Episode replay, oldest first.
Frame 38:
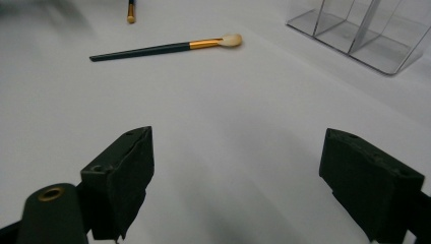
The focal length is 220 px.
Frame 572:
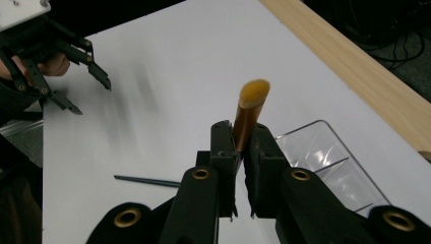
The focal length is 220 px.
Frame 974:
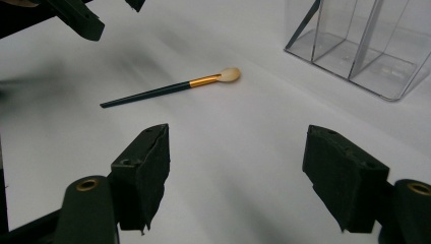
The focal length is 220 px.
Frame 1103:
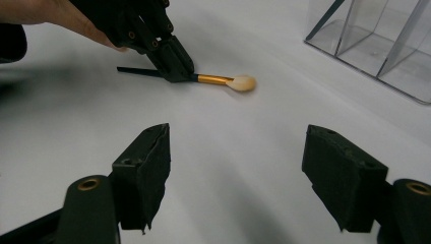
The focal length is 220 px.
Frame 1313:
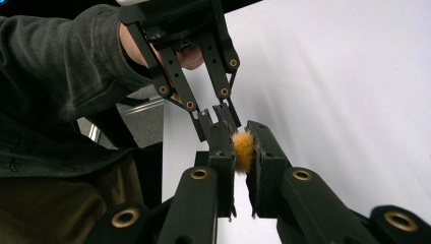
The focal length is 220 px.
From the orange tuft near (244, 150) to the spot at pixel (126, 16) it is 12 cm.
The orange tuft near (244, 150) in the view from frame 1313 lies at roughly 9 cm from the camera.
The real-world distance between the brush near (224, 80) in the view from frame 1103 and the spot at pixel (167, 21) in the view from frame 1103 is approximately 8 cm.
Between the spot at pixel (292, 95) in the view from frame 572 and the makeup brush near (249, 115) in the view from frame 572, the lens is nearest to the makeup brush near (249, 115) in the view from frame 572.
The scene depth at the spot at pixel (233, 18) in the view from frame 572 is 48 cm.
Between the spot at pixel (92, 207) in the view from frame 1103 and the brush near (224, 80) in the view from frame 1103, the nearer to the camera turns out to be the spot at pixel (92, 207) in the view from frame 1103.
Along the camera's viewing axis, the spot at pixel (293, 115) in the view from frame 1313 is 28 cm out.
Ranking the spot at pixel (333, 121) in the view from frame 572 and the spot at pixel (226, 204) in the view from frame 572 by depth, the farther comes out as the spot at pixel (333, 121) in the view from frame 572.
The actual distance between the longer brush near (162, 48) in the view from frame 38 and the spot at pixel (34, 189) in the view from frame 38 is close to 16 cm.
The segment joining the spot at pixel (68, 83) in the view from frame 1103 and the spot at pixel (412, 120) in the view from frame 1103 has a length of 34 cm.
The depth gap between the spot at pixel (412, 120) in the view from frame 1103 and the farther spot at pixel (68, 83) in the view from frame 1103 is 10 cm.
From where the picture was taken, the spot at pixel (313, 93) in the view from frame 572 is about 35 cm away.
